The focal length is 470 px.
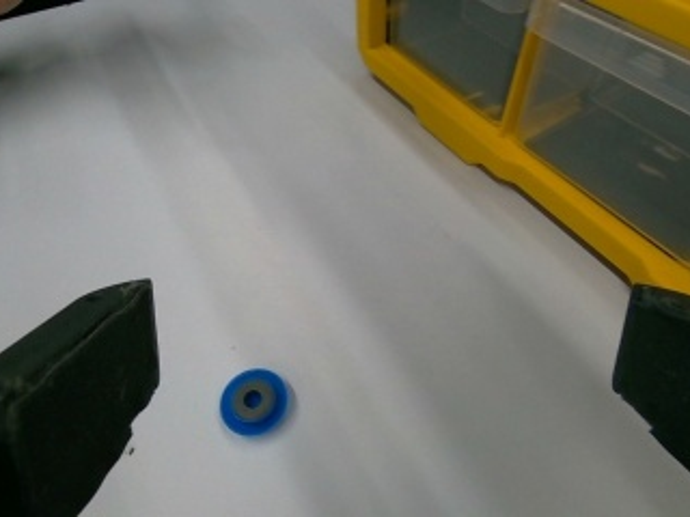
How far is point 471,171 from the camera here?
28.5 cm

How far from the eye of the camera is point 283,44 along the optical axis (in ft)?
1.241

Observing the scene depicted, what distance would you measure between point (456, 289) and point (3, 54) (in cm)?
41.3

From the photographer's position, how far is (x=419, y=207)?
26.8cm

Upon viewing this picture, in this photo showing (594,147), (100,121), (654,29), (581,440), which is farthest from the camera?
(100,121)

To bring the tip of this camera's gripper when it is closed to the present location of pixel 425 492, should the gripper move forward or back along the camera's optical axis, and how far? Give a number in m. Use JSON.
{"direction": "forward", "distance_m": 0.069}

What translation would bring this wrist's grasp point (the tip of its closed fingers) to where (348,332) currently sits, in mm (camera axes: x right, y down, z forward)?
(-6, 29, 110)

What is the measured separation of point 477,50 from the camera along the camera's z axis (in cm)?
25.7

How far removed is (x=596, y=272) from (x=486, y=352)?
7.6 cm

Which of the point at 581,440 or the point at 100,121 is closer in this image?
the point at 581,440

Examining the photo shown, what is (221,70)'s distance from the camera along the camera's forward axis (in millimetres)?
360

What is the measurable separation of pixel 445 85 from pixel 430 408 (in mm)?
197

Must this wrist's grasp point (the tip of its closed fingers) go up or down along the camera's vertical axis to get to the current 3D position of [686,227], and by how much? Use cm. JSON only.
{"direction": "up", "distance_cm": 2.0}

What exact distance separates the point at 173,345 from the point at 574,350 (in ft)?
0.610

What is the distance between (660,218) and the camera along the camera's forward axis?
209 millimetres

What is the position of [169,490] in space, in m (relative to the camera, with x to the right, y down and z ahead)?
(-0.070, 0.092, 0.184)

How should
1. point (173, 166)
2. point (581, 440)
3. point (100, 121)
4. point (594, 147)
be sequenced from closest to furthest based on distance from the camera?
1. point (581, 440)
2. point (594, 147)
3. point (173, 166)
4. point (100, 121)

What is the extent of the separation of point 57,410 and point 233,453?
5.64 inches

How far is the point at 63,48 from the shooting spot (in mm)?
384

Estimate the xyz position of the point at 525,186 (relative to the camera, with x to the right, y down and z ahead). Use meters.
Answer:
(0.098, -0.040, 0.258)

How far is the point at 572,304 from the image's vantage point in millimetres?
228

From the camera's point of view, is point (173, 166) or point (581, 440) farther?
point (173, 166)

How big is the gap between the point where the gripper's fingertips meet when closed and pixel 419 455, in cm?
10.9

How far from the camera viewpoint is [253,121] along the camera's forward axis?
320 millimetres

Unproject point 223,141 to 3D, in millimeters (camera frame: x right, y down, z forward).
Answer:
(-81, -78, 309)

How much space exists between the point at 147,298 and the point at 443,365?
0.155 meters

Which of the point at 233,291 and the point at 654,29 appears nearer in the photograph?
the point at 654,29
